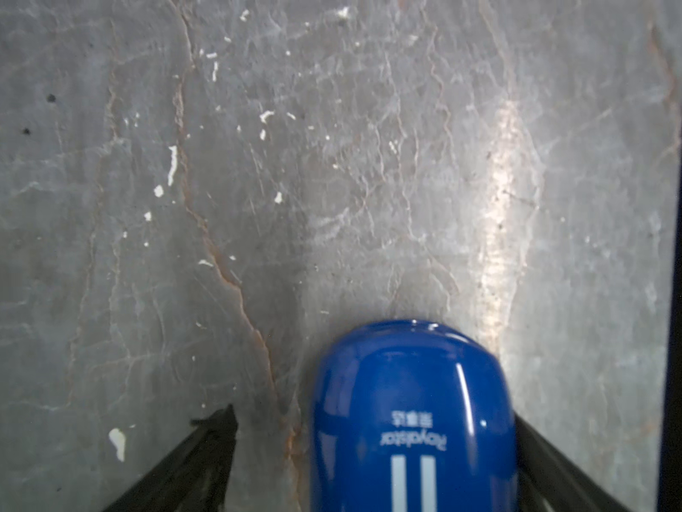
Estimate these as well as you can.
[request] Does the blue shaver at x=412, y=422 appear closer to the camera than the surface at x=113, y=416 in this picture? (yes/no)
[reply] Yes
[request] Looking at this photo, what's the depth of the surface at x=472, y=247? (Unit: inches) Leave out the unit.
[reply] 3.7
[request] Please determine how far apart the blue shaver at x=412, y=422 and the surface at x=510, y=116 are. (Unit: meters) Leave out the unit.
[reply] 0.094
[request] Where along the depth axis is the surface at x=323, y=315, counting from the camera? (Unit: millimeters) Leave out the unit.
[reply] 101
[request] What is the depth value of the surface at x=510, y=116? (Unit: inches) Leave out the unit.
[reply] 3.6
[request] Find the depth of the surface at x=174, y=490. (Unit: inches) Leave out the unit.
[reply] 2.7
